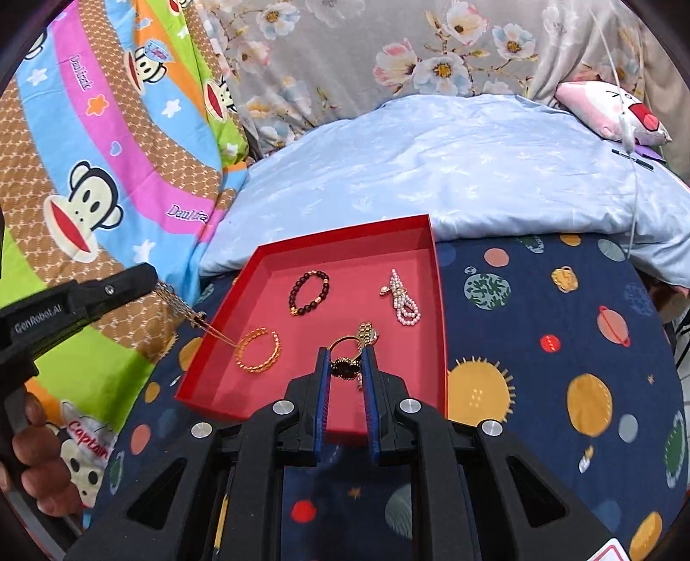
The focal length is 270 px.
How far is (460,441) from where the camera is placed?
66mm

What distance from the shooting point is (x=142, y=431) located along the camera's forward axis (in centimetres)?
24.1

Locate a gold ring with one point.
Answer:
(345, 367)

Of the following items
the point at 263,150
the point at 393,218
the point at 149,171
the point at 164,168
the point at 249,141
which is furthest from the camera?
the point at 263,150

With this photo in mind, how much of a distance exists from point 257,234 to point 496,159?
0.455 m

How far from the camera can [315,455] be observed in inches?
2.59

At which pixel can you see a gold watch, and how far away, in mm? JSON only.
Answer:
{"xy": [367, 332], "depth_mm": 254}

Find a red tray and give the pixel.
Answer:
[438, 302]

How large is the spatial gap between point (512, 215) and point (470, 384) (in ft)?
0.698

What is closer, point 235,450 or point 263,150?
point 235,450

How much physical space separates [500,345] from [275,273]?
0.311 m

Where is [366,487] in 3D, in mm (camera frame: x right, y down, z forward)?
(14, 144, 156)

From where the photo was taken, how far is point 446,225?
303 mm

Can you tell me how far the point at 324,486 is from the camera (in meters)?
0.164

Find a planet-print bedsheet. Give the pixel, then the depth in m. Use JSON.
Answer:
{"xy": [561, 345], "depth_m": 0.177}

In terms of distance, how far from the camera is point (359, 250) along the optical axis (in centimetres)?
34.3

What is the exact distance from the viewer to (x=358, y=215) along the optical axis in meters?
0.369

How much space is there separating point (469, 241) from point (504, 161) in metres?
0.235

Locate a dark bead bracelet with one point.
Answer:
(308,292)

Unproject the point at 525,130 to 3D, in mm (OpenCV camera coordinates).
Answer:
(479, -428, 502)

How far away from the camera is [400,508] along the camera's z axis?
137mm

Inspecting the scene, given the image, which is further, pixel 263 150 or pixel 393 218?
pixel 263 150

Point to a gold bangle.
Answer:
[258,351]
